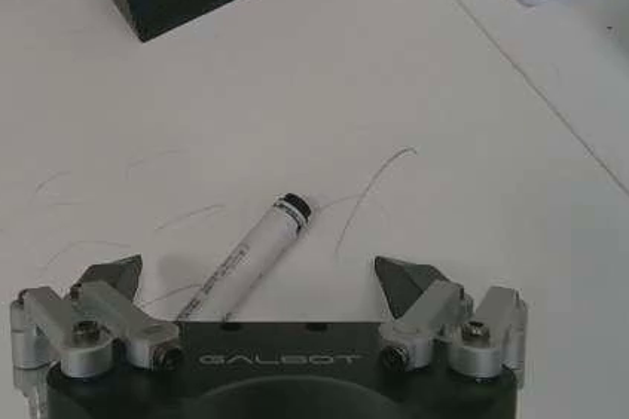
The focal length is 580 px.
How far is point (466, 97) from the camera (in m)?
0.26
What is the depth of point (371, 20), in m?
0.29
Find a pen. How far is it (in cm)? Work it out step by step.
Pixel: (246, 256)
Edge pixels: (232, 252), (263, 277)
Size in pixels = √((263 - 232)² + (277 - 252)²) = 40 px
Physical size ≈ 1.5 cm
Depth = focal length · physical size / size in pixels = 580 · 1.5 / 40 = 21.8 cm
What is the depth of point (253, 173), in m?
0.25
